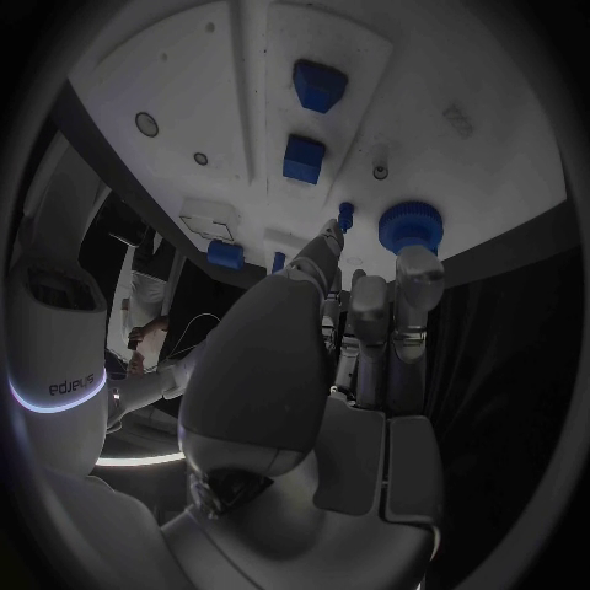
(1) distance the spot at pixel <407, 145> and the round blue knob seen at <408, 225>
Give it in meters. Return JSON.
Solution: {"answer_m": 0.059}
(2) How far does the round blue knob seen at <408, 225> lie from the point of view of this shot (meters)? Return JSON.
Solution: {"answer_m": 0.120}
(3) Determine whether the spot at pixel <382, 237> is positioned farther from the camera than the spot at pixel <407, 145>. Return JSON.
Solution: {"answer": true}
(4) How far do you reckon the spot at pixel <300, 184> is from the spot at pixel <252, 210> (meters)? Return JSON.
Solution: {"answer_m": 0.081}
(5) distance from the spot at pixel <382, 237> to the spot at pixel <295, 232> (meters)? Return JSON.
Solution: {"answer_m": 0.104}
